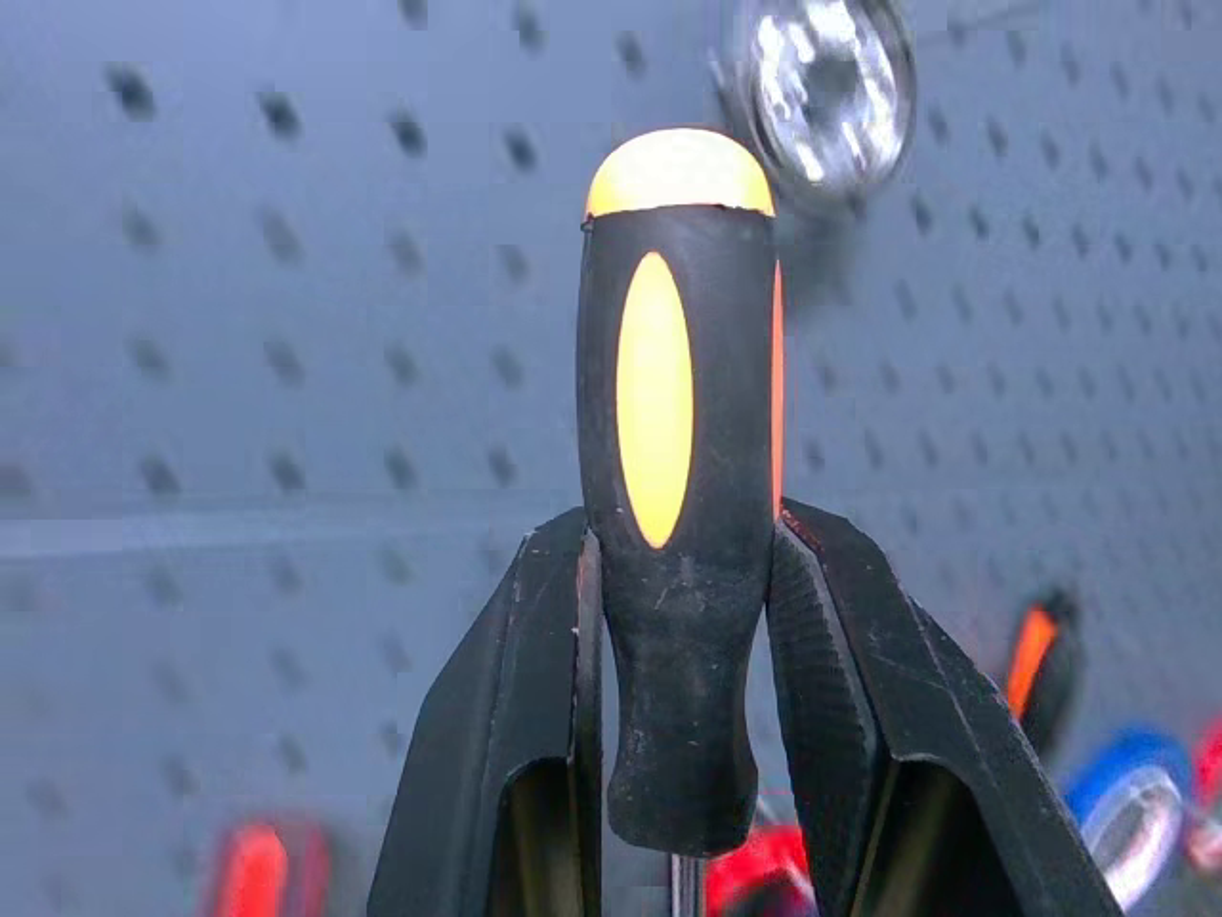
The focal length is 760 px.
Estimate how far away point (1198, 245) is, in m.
0.28
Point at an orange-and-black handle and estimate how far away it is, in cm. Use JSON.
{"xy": [680, 373], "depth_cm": 8.4}
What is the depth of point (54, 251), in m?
0.14
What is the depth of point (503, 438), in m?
0.19
